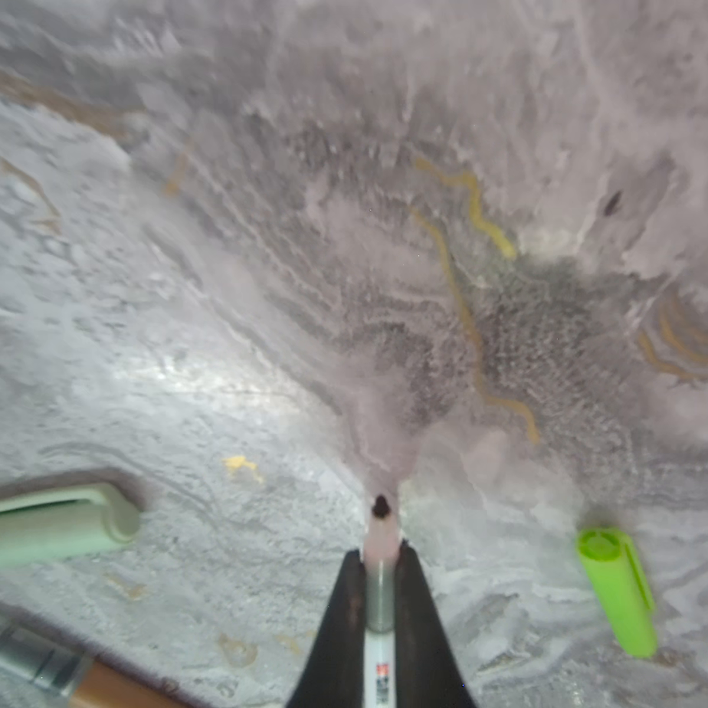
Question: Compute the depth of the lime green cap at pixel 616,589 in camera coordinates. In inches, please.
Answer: 4.2 in from the camera.

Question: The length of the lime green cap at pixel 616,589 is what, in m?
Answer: I make the lime green cap at pixel 616,589 about 0.042 m.

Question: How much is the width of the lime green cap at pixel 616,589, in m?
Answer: The lime green cap at pixel 616,589: about 0.015 m.

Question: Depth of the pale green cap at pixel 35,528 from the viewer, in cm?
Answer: Its depth is about 10.7 cm.

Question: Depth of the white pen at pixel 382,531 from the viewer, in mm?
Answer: 84 mm from the camera.

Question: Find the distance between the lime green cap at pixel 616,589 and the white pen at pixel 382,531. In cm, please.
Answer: Best guess: 7.2 cm.

